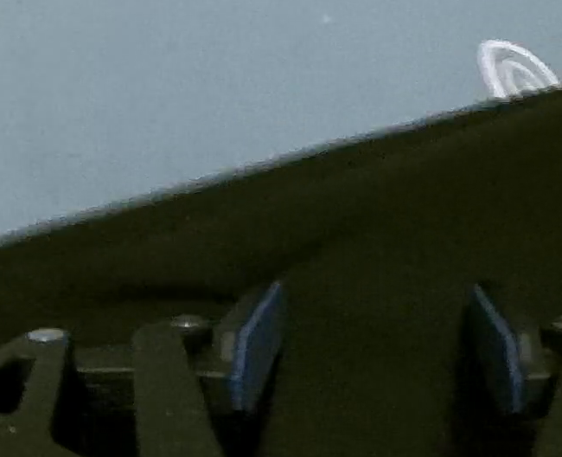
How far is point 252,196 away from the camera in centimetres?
16.1

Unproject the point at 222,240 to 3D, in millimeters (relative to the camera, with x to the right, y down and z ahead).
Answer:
(-14, 3, 155)

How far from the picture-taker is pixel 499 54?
207mm

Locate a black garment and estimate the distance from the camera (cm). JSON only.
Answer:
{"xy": [558, 197], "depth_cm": 16.9}

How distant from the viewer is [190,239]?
0.506 ft

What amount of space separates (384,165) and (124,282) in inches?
2.88

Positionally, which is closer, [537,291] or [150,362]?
[150,362]

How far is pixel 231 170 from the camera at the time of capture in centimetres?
18.1

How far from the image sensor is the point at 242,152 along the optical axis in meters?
0.184

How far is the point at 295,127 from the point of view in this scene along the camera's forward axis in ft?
0.618

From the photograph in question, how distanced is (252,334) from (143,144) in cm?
8.8

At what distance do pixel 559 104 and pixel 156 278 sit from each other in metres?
0.133

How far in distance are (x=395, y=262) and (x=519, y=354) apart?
0.190ft

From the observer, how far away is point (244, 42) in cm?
20.1

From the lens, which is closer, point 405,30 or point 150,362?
point 150,362

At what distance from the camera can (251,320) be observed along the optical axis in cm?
11.8

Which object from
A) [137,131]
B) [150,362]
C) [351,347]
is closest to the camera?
[150,362]

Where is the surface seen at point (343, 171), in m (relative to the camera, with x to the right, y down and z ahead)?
(0.016, -0.015, 0.167)
